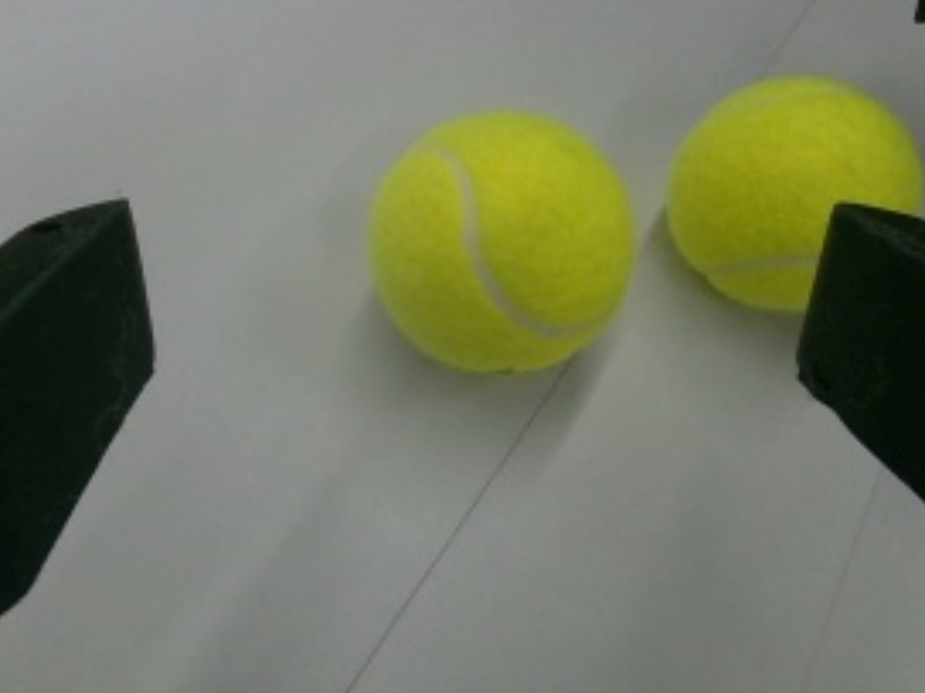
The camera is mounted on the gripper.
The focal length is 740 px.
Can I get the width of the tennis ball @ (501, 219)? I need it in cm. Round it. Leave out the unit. 6
